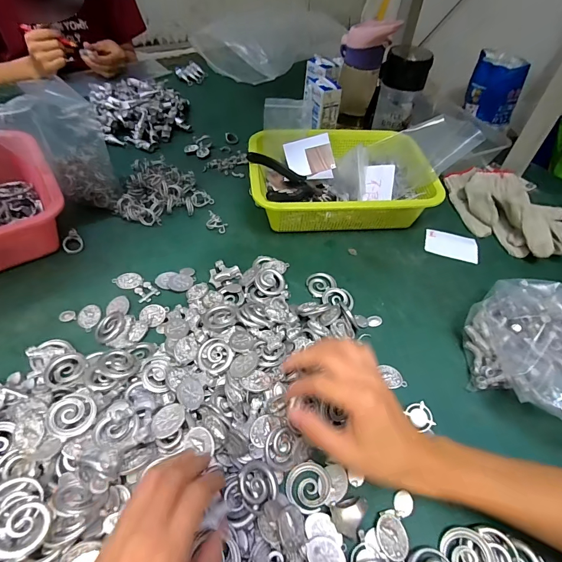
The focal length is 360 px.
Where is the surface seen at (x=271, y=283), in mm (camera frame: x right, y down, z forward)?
(-12, 2, 461)

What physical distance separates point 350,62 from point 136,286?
538mm

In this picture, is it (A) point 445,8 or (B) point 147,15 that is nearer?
(B) point 147,15

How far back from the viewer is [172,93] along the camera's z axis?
745 mm

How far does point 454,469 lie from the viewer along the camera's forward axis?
27.6 centimetres

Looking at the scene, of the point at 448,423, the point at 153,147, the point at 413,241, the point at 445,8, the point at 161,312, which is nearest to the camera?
the point at 448,423

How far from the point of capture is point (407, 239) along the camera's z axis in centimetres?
53.7

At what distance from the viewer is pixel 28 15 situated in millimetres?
790

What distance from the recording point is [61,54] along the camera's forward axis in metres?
0.75

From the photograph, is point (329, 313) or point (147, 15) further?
point (147, 15)

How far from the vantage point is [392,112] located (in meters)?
0.59

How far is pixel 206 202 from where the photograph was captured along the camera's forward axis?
0.56 m

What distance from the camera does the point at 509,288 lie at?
443mm

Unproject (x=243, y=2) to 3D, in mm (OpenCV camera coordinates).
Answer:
(-177, -1321, 1697)

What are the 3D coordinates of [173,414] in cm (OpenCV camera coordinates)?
(-9.7, 12.0, 32.7)

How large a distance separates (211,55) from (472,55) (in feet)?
6.15

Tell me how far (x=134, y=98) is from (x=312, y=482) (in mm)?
724

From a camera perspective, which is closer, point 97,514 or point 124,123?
point 97,514

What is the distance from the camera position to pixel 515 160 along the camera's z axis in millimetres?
640

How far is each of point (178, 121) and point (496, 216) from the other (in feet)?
1.93

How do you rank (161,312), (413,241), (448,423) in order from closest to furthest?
1. (448,423)
2. (161,312)
3. (413,241)

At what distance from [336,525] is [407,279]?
30.4 centimetres

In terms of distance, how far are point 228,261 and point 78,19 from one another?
803 millimetres
